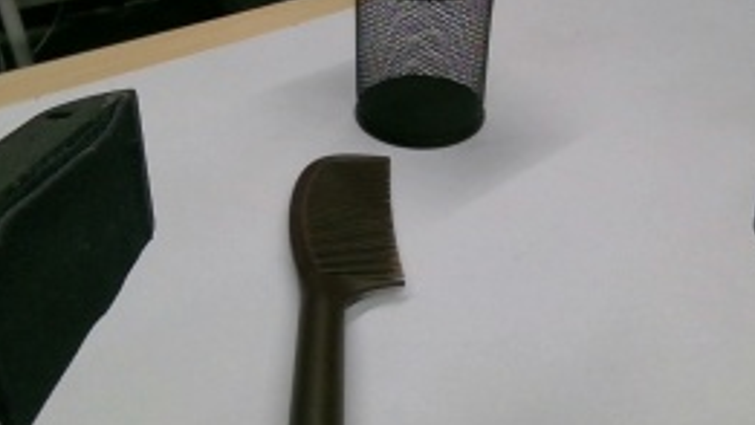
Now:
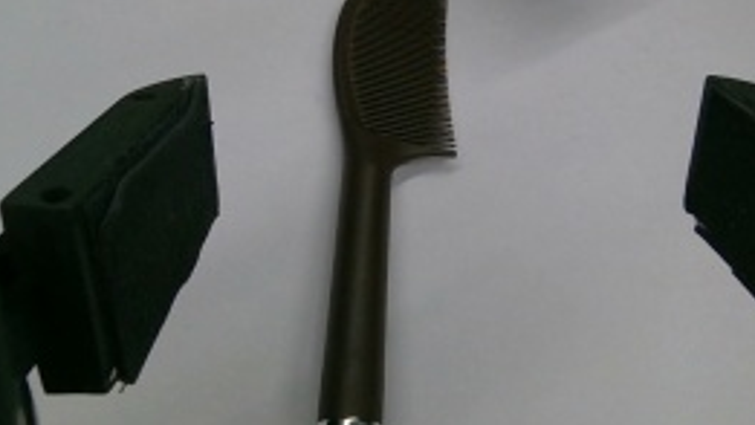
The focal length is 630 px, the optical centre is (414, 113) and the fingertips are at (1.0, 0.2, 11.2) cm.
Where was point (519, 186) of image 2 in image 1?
[469, 303]
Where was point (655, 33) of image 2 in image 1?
[585, 160]
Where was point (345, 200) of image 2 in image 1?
[300, 334]
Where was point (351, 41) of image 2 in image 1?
[304, 206]
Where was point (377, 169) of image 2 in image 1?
[330, 301]
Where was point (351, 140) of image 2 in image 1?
[307, 285]
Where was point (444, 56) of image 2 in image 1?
[389, 207]
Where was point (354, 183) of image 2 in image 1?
[309, 318]
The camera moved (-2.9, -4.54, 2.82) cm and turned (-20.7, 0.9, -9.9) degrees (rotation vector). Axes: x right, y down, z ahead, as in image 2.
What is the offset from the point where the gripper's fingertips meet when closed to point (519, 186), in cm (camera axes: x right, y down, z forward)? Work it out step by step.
Same point in image 1: (469, 303)
Lens distortion: small
Without the rotation = (469, 303) rotated by (20.7, -0.9, 9.9) degrees = (444, 76)
Shift in y = 76 - 186 = -110 px
Pixels from centre = 76 - 113 = -37 px
Depth = (focal length · move down - pixels from centre · move ahead) / shift = (630 · (-4.54) - (-37) · 2.82) / (-110) = (-2860.2 - (-104.34)) / (-110) = -2755.86 / (-110) = 25.1 cm
Right of the camera = (x - centre x) · depth / focal length = (519 - 414) · 25.1 / 630 = 4.2 cm
Down from the camera = (y - centre y) · depth / focal length = (186 - 113) · 25.1 / 630 = 2.9 cm
Offset = (right, down, depth) - fingertips = (4.2, 2.9, 25.1) - (1.0, 0.2, 11.2) = (3.2, 2.7, 13.9) cm
Would the fingertips close on that exact spot? no
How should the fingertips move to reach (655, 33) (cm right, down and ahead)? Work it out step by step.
Same point in image 1: (585, 160)
Lens distortion: small
Without the rotation = (585, 160) rotated by (20.7, -0.9, 9.9) degrees = (589, -42)
Shift in y = -42 - 33 = -75 px
Pixels from centre = -42 - 113 = -155 px
Depth = (focal length · move down - pixels from centre · move ahead) / shift = (630 · (-4.54) - (-155) · 2.82) / (-75) = (-2860.2 - (-437.1)) / (-75) = -2423.1 / (-75) = 32.3 cm
Right of the camera = (x - centre x) · depth / focal length = (655 - 414) · 32.3 / 630 = 12.4 cm
Down from the camera = (y - centre y) · depth / focal length = (33 - 113) · 32.3 / 630 = -4.1 cm
Offset = (right, down, depth) - fingertips = (12.4, -4.1, 32.3) - (1.0, 0.2, 11.2) = (11.4, -4.3, 21.1) cm
Would the fingertips close on that exact spot? no
